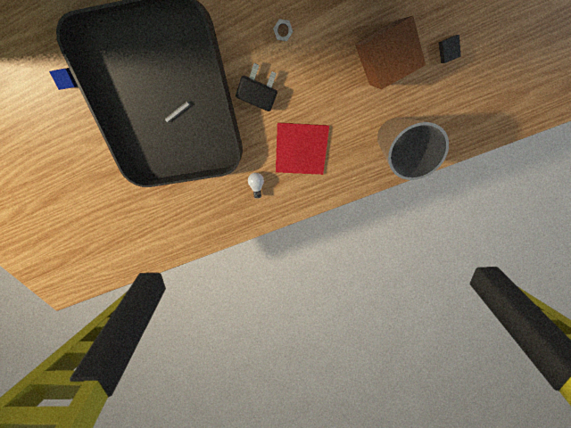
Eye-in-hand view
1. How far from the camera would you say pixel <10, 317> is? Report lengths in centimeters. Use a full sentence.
Pixel <10, 317> is at a depth of 144.2 cm.
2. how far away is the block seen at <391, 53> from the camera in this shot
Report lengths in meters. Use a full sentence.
The block seen at <391, 53> appears at a camera distance of 0.285 m.
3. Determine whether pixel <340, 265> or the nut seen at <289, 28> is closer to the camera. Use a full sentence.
The nearer to the camera, of pixel <340, 265> and the nut seen at <289, 28>, is the nut seen at <289, 28>.
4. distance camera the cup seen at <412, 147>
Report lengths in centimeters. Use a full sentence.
The depth of the cup seen at <412, 147> is 36.4 cm.
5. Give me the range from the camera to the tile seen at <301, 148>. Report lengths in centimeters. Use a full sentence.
In this image, the depth of the tile seen at <301, 148> is roughly 38.0 cm.
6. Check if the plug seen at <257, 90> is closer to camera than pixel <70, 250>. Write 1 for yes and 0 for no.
1
